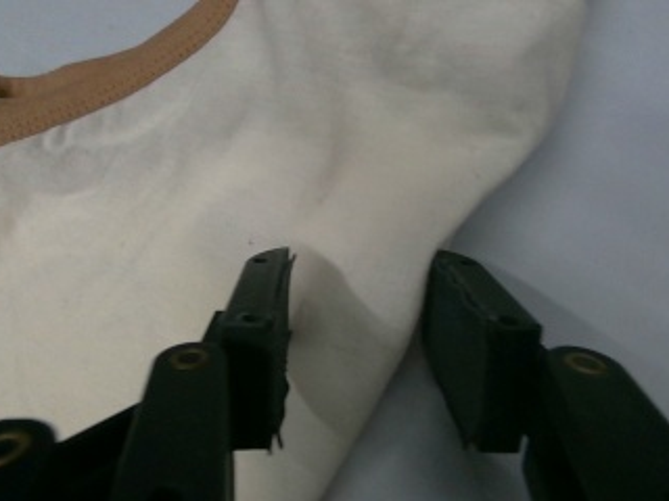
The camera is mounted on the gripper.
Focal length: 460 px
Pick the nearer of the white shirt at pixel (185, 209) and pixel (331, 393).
I'd say pixel (331, 393).
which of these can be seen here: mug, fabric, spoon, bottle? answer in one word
fabric
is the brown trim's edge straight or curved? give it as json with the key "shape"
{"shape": "curved"}
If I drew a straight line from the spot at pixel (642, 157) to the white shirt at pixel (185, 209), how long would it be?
Roughly 4.8 inches.
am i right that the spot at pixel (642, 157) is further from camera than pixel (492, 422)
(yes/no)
yes
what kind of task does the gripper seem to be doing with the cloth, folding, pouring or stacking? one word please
folding
